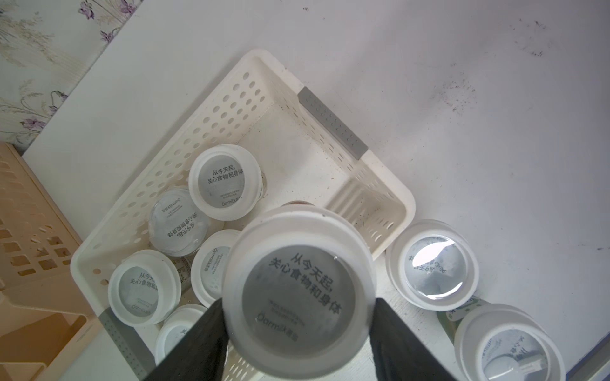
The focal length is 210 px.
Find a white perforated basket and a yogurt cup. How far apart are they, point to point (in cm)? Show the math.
White perforated basket: at (211, 109), depth: about 21.9 cm
Yogurt cup: at (299, 283), depth: about 8.9 cm
Offset in the image plane: about 14.5 cm
Depth offset = 21.9 - 8.9 = 13.0 cm
Distance = sqrt(offset in the image plane^2 + depth offset^2) = sqrt(14.5^2 + 13.0^2) = 19.5 cm
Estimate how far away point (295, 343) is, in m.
0.088
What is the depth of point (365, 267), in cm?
8.3
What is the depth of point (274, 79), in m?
0.217
